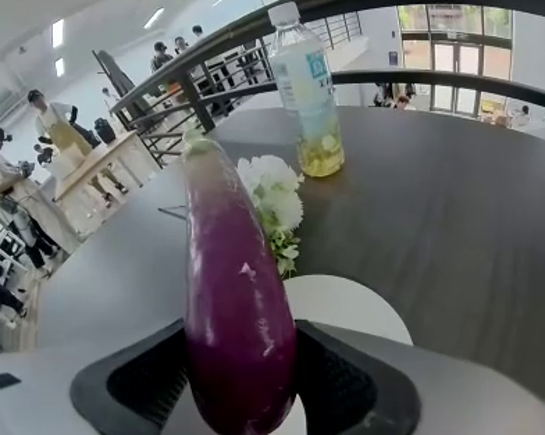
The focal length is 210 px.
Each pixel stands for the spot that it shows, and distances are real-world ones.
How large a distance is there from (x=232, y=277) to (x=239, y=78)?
13.406ft

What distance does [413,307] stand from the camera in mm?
160

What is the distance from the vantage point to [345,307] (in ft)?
0.557

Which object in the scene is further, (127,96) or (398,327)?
(127,96)

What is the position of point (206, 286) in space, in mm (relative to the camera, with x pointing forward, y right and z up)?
(78, -26, -28)

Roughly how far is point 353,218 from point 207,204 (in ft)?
0.626

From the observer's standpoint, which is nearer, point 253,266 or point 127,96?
point 253,266

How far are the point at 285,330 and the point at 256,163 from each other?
19.9cm

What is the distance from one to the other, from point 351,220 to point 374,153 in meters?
0.140

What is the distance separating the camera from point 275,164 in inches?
9.58

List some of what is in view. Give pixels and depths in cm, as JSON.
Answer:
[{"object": "purple eggplant", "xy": [234, 303], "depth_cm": 7.3}, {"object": "white plate", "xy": [353, 298], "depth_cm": 17.2}]

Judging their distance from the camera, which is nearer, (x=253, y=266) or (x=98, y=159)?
(x=253, y=266)

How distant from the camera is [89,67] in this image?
3.002 meters

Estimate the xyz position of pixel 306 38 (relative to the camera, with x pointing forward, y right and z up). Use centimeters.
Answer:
(18.6, 4.1, 18.8)

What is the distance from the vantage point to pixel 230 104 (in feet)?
9.320

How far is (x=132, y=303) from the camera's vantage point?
0.236m

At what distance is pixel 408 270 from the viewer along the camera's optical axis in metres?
0.184

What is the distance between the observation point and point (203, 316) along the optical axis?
0.240 feet
